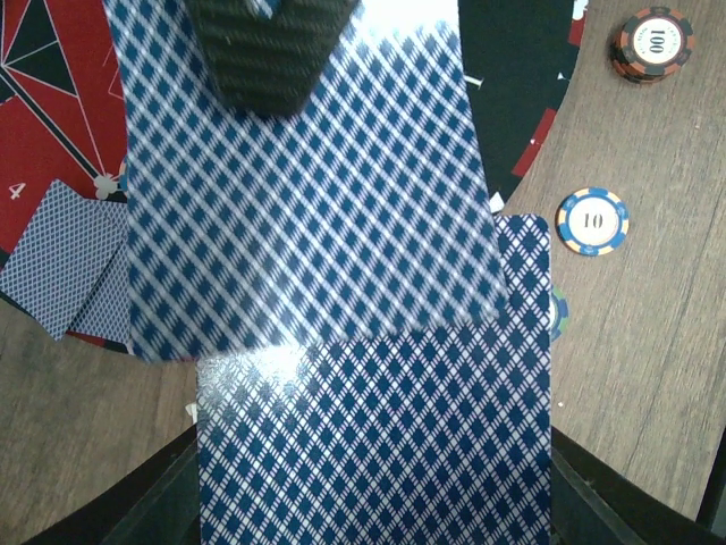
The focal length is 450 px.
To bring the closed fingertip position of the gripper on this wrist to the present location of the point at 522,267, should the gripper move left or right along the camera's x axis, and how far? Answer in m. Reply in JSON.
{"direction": "right", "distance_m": 0.024}

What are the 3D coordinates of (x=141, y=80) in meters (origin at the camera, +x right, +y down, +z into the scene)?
(-0.037, -0.032, 0.072)

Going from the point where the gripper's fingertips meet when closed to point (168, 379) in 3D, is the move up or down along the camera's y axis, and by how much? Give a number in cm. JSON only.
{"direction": "down", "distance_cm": 3.1}

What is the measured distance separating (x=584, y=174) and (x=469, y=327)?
0.232 metres

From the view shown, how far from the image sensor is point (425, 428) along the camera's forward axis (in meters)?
0.071

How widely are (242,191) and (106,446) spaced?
28.1 cm

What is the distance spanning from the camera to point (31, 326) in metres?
0.289

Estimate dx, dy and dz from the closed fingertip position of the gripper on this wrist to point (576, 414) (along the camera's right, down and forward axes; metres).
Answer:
(0.122, 0.047, 0.164)

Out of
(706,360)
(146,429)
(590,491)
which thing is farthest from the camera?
(146,429)

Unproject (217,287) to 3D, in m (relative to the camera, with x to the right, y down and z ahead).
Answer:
(-0.026, 0.002, 0.076)

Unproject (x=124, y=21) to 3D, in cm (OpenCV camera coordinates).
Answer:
(-3.9, -4.1, 7.0)

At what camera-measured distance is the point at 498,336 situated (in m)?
0.070

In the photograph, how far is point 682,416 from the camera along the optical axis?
0.255m

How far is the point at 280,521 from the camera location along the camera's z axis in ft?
0.242

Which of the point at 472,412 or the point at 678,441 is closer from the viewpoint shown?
the point at 472,412

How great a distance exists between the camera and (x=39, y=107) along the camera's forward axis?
0.290 meters

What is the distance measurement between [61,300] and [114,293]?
0.039 meters

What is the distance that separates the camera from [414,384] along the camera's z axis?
72 millimetres

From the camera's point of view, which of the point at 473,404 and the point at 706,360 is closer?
the point at 473,404

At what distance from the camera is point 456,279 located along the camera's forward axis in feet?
0.238

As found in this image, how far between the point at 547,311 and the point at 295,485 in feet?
0.164

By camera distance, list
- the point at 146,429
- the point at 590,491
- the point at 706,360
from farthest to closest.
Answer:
the point at 146,429 → the point at 706,360 → the point at 590,491

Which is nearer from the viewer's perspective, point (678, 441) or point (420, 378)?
point (420, 378)

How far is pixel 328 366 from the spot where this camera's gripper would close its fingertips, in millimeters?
30

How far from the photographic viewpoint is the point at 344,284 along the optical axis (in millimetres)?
76

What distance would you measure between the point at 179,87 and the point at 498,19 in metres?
0.253
